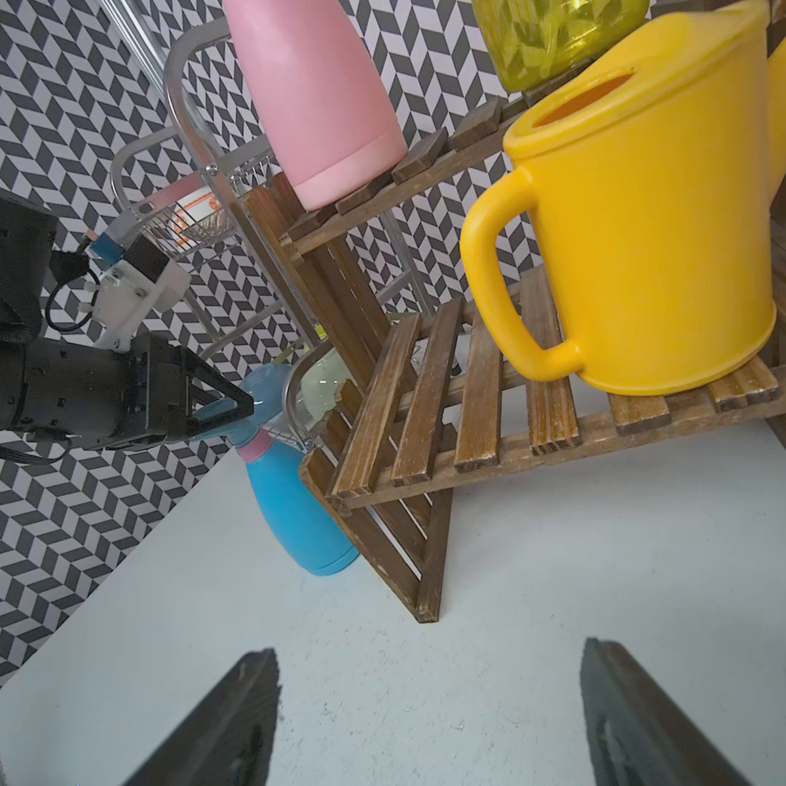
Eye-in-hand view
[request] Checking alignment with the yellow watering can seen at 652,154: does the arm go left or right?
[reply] right
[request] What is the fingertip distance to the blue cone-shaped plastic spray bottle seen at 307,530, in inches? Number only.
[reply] 12.8
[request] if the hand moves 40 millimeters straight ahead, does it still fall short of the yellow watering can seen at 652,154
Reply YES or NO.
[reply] YES
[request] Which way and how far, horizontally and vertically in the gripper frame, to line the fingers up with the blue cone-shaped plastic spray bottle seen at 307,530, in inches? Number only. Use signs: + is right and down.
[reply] [-3.3, 7.4]
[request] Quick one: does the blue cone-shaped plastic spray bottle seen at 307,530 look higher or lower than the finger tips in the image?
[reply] higher
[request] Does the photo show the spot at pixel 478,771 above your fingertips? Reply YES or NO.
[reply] NO
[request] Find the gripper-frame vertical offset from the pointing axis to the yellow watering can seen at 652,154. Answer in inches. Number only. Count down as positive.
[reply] -3.7
